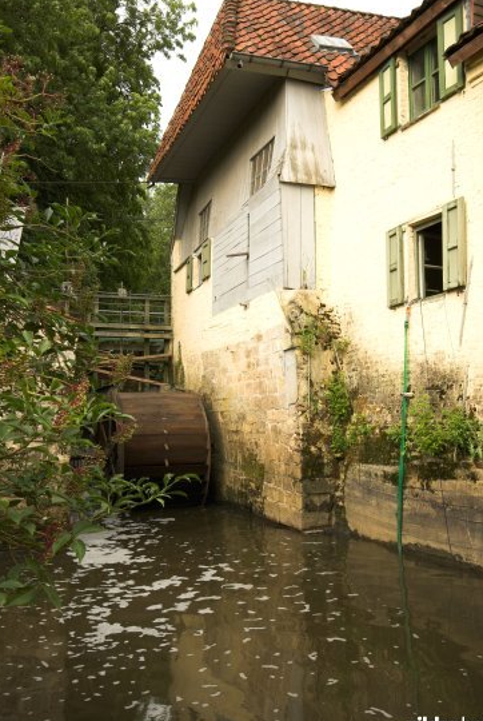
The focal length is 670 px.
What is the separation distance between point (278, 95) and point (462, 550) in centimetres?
668

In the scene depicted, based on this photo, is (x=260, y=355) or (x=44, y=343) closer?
(x=44, y=343)

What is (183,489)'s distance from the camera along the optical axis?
1200 centimetres

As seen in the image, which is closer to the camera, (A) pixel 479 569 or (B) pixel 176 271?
(A) pixel 479 569

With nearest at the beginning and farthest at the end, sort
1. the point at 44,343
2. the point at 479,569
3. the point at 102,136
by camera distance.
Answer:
the point at 44,343
the point at 479,569
the point at 102,136

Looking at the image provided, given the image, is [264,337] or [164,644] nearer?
[164,644]

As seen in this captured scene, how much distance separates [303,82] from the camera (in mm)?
9534

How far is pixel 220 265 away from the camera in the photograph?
1225cm

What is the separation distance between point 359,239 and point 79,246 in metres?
6.44

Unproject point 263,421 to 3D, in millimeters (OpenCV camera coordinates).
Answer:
(329, 906, 10080)

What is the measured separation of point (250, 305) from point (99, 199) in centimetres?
579

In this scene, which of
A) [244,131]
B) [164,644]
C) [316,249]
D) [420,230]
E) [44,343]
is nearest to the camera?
[44,343]

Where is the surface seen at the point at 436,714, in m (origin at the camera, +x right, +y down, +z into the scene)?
(1.04, 1.88, 3.63)

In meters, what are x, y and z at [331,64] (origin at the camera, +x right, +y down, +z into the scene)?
(1.27, -4.16, 9.37)

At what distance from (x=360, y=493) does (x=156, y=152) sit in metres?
9.09

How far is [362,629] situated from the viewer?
16.5ft

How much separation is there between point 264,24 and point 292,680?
9157mm

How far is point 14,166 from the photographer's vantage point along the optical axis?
2493 millimetres

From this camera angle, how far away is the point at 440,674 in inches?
163

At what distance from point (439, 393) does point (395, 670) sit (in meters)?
3.49

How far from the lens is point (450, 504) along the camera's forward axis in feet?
22.4

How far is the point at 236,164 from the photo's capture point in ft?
37.8

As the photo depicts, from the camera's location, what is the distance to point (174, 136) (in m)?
12.1
